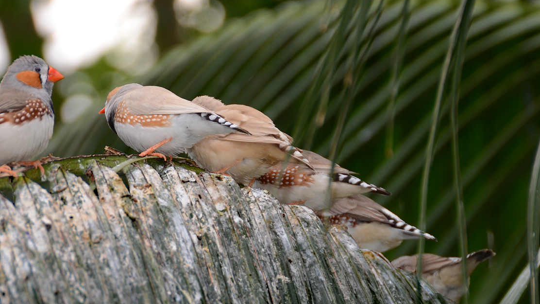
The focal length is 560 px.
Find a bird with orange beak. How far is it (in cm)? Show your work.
Position in the image: (160, 120)
Edges: (101, 109), (248, 134)
Span in the image = sqrt((248 - 101)^2 + (134 - 109)^2) = 149 px
Actual span ≈ 9.8 cm
Distance = focal length * actual span / span in the image = 560 * 9.8 / 149 = 36.8 cm
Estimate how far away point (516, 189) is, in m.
0.434
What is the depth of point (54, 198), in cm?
26.4
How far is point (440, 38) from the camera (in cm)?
44.0
